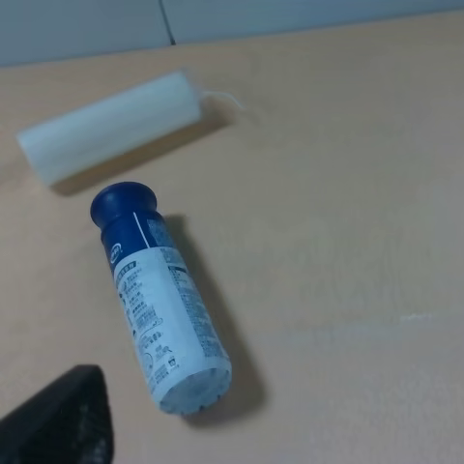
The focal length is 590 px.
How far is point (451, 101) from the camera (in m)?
0.560
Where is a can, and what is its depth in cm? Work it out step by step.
Pixel: (184, 360)
Edges: (124, 308), (193, 284)
Span in the image = sqrt((193 - 124)**2 + (308 - 284)**2) = 73 px
Actual span ~ 4.6 cm
Depth = focal length * actual span / span in the image = 590 * 4.6 / 73 = 37.2 cm
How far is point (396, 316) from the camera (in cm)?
40.9
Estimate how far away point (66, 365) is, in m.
0.397
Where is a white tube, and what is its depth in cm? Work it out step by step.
Pixel: (84, 137)
Edges: (29, 161), (195, 88)
Span in the image = sqrt((195 - 29)**2 + (161 - 88)**2) = 181 px
Actual span ~ 14.8 cm
Depth = focal length * actual span / span in the image = 590 * 14.8 / 181 = 48.2 cm
